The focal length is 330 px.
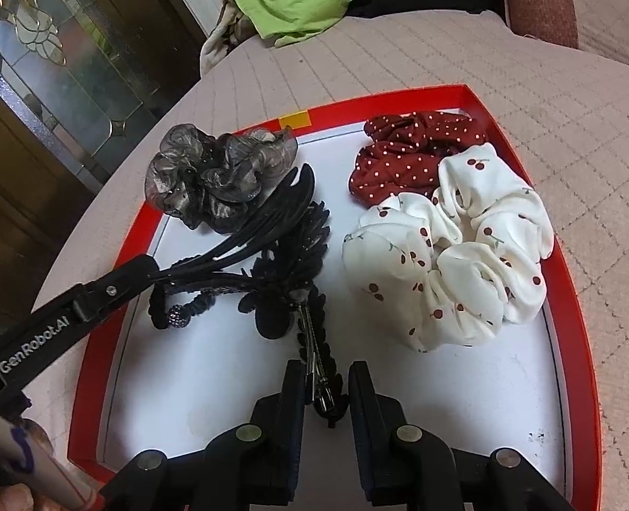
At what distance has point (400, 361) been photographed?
0.423 ft

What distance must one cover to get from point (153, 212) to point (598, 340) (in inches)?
12.43

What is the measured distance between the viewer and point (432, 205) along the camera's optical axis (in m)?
0.134

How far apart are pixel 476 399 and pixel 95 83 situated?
964 mm

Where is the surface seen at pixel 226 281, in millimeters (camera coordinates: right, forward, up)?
(-45, 161, -13)

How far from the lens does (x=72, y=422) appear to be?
0.142 metres

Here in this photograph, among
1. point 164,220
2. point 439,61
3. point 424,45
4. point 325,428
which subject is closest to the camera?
point 325,428

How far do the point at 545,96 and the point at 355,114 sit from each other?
17.6 cm

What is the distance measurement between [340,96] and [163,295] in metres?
0.243

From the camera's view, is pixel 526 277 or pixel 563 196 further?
pixel 563 196

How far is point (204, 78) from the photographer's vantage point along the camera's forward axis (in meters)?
0.525

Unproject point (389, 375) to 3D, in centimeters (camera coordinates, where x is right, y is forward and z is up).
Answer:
(3.1, 12.7, -5.0)

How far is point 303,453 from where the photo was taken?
0.393 ft

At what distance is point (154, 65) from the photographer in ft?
2.436

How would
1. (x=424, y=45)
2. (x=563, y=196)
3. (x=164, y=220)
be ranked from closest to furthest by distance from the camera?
(x=563, y=196) < (x=164, y=220) < (x=424, y=45)

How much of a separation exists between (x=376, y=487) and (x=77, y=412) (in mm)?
194

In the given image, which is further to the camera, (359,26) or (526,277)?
(359,26)

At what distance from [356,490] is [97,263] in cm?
32.1

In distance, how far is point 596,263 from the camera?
124 millimetres

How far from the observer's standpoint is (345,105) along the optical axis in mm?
226

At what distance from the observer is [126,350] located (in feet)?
0.625

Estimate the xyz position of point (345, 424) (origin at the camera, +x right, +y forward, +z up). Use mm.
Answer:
(13, 121, -69)

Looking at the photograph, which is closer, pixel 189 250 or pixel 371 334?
pixel 371 334
